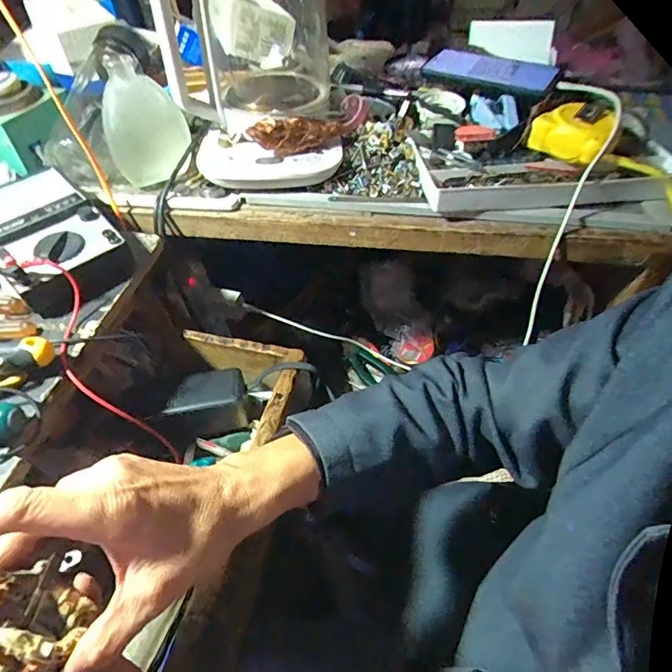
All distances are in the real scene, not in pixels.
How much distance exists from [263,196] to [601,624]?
1.562 feet

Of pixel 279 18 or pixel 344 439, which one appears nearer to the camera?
pixel 344 439

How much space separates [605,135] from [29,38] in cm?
78.4

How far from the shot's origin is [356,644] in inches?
21.10

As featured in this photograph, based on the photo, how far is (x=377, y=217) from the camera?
0.51m

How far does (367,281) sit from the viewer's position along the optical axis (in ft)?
2.78

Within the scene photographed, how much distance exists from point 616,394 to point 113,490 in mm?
293

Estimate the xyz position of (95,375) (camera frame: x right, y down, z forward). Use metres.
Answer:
(-0.280, 0.046, 0.545)

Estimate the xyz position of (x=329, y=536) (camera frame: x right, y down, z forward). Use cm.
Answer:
(-0.8, 25.3, 59.2)

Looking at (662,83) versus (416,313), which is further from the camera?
(662,83)

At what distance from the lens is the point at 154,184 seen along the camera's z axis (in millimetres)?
565

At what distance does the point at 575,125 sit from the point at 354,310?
446 mm

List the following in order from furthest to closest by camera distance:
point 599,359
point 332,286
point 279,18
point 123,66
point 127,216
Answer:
1. point 332,286
2. point 279,18
3. point 127,216
4. point 123,66
5. point 599,359

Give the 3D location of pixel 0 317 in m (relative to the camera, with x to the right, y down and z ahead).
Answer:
(-0.319, -0.018, 0.445)

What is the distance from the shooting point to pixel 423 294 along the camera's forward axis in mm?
838

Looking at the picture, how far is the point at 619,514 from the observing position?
250mm

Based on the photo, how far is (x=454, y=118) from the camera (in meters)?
0.56

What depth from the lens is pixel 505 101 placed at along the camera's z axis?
54.2 cm

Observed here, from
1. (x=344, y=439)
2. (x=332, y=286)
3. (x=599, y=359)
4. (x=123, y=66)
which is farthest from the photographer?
(x=332, y=286)

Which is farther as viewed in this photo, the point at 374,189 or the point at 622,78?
the point at 622,78

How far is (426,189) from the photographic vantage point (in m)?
0.51

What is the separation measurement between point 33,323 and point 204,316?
22.4cm

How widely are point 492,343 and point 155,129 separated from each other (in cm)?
60.2
